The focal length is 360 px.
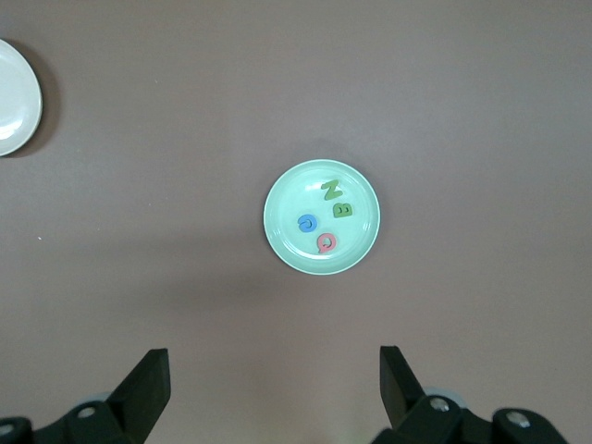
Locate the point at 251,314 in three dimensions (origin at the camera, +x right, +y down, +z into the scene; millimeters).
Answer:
(-86, 168, 657)

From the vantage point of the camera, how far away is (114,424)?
0.099m

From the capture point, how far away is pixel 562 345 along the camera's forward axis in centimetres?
65.7

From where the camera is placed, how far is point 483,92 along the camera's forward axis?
60.0 cm

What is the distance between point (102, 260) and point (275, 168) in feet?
1.169

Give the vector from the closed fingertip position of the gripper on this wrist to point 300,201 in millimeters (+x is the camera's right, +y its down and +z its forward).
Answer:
(14, -99, 462)

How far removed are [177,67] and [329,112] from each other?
0.269 meters

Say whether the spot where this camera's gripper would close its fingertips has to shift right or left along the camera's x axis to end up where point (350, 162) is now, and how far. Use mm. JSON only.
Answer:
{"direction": "right", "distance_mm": 101}

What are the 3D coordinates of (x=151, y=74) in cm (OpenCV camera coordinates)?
(-25.0, -25.3, 60.4)

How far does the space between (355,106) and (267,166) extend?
7.14 inches

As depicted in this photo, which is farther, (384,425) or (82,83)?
(384,425)

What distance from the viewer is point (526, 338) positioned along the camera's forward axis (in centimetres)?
65.5

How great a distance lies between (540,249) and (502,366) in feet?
0.752

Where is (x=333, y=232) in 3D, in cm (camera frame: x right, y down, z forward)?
(6.2, 1.6, 63.2)

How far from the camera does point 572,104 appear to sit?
1.973 feet

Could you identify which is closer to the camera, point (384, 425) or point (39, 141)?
point (39, 141)

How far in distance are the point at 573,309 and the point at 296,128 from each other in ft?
1.966

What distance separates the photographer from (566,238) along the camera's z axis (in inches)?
24.85

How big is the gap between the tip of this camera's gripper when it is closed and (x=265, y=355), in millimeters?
538

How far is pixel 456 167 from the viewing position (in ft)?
2.027

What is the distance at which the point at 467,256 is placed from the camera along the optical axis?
63.7 cm

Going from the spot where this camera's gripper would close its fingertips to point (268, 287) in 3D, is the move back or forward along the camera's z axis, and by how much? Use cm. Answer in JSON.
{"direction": "forward", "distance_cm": 48.6}

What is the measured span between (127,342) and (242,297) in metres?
0.238

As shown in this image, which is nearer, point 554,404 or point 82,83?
point 82,83

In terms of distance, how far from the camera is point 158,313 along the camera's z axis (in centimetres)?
65.8
